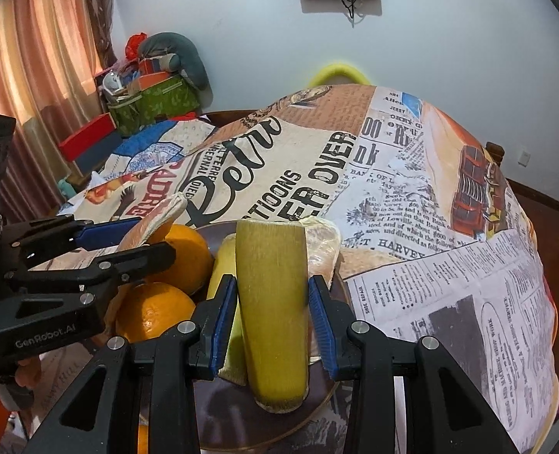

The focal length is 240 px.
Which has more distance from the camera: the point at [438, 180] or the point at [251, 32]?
The point at [251, 32]
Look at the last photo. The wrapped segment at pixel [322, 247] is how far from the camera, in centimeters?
17.6 centimetres
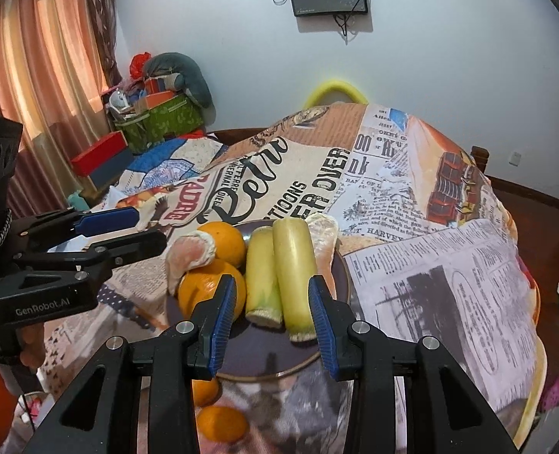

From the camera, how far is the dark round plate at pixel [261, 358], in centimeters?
18.7 centimetres
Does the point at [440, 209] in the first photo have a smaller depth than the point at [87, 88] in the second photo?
Yep
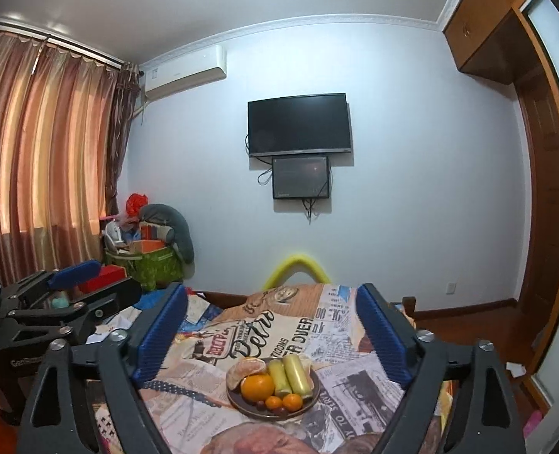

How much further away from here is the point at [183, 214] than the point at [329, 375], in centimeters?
145.5 centimetres
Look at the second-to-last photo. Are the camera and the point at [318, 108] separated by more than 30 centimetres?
Yep
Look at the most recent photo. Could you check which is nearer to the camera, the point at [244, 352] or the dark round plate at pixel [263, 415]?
The dark round plate at pixel [263, 415]
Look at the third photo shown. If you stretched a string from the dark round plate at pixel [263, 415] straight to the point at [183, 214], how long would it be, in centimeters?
181.8 centimetres
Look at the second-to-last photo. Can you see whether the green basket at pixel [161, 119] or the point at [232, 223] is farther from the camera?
The green basket at pixel [161, 119]
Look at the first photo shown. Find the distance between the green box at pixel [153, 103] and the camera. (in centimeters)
116.0 centimetres
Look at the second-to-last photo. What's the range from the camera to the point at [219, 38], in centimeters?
114.8 centimetres
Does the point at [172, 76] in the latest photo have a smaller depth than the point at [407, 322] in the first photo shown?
Nope
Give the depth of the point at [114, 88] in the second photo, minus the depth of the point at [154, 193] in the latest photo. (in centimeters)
-64.1 centimetres
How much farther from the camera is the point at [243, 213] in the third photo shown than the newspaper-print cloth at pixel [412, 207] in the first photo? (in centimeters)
156.0 centimetres
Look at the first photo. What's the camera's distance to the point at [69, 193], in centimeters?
104.0 centimetres
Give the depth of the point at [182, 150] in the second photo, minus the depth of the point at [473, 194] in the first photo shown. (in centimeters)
69.9 centimetres
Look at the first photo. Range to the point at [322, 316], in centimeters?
8.8 centimetres
